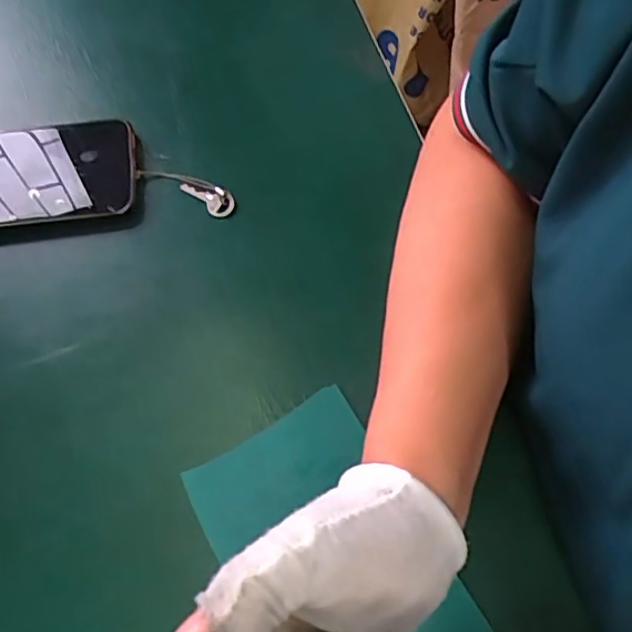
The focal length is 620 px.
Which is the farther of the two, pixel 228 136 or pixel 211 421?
pixel 228 136

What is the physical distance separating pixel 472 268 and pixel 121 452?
21.1cm

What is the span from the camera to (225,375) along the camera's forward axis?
1.166 feet

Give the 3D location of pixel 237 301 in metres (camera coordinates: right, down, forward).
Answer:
(-0.047, -0.009, 0.372)

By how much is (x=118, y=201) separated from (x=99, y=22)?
0.155 metres

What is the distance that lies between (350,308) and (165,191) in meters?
0.146

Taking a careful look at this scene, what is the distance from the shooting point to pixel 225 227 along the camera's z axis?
0.394 m

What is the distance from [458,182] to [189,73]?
235 mm

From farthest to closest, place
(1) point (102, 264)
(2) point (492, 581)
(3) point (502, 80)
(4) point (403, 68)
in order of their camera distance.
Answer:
(4) point (403, 68) → (1) point (102, 264) → (2) point (492, 581) → (3) point (502, 80)

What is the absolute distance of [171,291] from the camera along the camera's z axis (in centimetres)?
37.7

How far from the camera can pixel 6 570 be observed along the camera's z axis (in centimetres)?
31.8

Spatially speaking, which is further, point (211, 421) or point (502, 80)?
point (211, 421)

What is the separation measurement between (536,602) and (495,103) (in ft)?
0.822

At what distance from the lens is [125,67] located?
44.3 cm

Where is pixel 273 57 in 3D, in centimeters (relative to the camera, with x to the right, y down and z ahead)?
(-3.1, -18.9, 45.7)

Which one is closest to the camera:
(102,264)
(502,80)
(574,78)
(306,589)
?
(306,589)

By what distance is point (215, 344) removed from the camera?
0.362 metres

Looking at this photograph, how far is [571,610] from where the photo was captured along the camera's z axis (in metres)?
0.314

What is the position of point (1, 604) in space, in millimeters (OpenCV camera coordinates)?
(-162, 149, 310)

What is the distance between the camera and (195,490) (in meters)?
0.328

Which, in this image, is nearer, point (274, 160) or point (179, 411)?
point (179, 411)

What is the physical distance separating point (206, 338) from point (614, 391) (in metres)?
0.222

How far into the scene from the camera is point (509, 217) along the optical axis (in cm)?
30.2
